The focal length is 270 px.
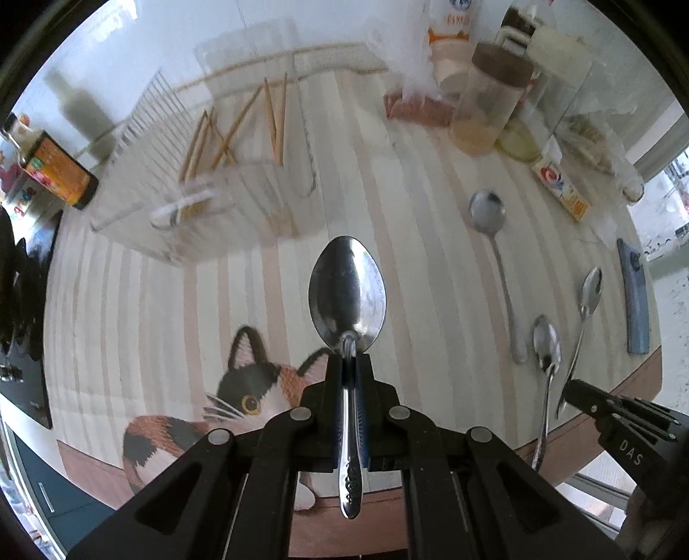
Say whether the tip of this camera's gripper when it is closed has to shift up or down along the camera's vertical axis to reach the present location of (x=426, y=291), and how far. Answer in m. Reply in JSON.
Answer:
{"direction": "up", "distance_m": 0.035}

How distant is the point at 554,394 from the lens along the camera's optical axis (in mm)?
171

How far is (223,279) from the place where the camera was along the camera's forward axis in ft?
0.68

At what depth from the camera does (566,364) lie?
6.97 inches

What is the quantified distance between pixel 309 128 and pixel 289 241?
13.7 cm

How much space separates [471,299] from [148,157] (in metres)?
0.42

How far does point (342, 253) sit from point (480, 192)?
162mm

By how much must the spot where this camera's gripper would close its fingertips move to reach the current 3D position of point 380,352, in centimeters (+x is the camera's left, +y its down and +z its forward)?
(-2.6, 1.0, 5.8)

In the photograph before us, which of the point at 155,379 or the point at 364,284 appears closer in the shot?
the point at 364,284

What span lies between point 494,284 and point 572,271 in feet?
0.36

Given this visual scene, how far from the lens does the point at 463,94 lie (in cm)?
18.0

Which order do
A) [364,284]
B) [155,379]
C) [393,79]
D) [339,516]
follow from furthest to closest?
[393,79] > [155,379] > [339,516] > [364,284]

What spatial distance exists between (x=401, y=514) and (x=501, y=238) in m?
0.26

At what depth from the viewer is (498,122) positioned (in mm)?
183

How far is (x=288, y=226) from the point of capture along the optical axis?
213mm

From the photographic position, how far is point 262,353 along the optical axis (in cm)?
19.1

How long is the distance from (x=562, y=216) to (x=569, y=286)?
8.3 cm

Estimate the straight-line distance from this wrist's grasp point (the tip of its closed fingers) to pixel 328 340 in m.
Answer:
0.02

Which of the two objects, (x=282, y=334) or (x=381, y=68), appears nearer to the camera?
(x=282, y=334)

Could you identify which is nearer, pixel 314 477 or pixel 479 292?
pixel 314 477

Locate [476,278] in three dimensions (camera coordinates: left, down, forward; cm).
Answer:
(-10.9, -1.1, 19.9)

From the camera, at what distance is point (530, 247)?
205 mm

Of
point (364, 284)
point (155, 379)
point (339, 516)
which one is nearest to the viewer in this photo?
point (364, 284)

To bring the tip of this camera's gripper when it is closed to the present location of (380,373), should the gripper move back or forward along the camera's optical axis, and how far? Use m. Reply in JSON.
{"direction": "forward", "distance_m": 0.055}

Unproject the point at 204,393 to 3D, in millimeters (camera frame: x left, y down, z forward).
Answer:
(117, 84, 183)

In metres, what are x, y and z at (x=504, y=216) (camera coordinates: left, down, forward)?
(-0.146, -0.069, 0.205)

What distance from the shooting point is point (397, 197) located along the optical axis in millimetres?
218
